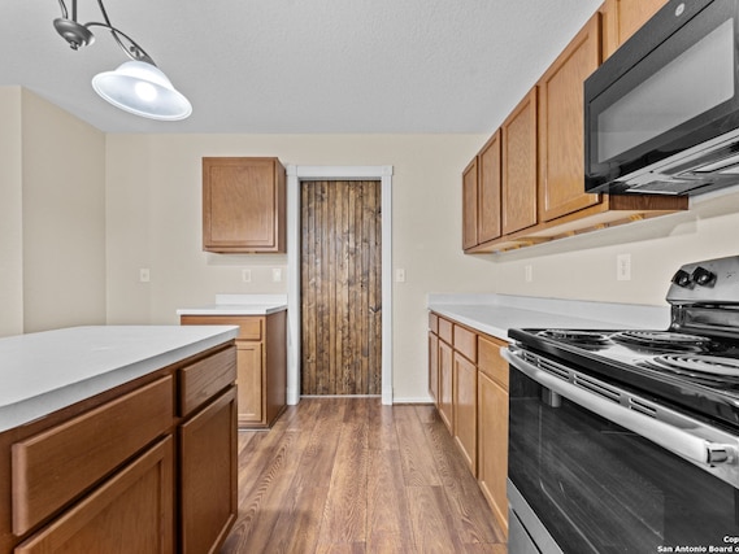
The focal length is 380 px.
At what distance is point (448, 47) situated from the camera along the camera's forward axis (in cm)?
219

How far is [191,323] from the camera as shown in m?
2.76

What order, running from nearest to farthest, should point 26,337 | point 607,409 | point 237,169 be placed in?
point 607,409 → point 26,337 → point 237,169

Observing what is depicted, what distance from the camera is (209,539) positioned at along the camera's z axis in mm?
1279

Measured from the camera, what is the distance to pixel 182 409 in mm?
1130

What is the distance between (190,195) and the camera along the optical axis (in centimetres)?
347

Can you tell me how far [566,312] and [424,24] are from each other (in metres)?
1.74

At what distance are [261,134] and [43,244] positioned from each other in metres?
1.89

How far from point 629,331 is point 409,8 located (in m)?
1.75

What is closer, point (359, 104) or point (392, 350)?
point (359, 104)

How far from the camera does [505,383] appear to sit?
4.84ft

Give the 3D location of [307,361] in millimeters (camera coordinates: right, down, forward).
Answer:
(-590, 799, 3620)

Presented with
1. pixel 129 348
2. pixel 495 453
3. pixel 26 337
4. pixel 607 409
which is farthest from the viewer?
pixel 495 453

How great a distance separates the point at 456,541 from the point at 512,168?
5.96 ft

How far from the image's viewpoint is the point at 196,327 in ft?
5.10

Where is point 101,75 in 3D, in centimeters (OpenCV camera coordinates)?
(-96, -72, 138)

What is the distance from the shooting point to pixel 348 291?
11.8ft

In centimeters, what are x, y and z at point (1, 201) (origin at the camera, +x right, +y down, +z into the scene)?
(-258, -53, 269)

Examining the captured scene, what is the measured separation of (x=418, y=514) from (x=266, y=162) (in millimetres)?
2636

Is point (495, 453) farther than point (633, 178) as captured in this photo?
Yes

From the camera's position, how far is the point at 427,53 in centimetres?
225

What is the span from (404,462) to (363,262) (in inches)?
72.5
